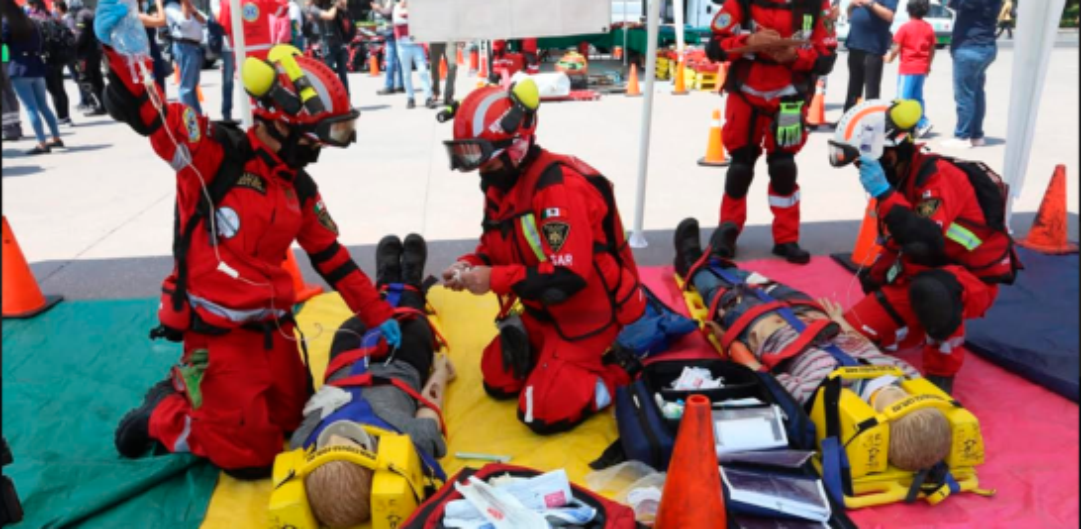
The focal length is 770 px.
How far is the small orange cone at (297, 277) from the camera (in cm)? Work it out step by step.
Edges: (287, 250), (320, 293)
Real size ~ 34.0 cm
Size in pixels = sqrt((320 - 287)**2 + (293 - 250)**2) = 54 px
Distance from the camera = focal length * real size / size in pixels = 770 * 34.0 / 54 = 484.8 cm
